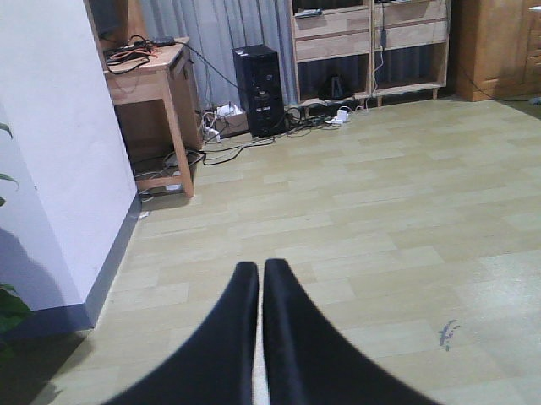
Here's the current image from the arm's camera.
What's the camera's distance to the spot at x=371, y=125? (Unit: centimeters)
Maybe 300.6 centimeters.
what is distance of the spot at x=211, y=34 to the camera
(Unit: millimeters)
It's about 3404 millimeters away.
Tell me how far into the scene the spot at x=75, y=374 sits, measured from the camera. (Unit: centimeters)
Roughly 127.5 centimeters from the viewpoint.
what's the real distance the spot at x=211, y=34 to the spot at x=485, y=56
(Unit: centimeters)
Close to 207.3 centimeters.
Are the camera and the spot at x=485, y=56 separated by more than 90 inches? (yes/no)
yes
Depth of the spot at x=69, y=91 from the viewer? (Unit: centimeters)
Roughly 153.3 centimeters.
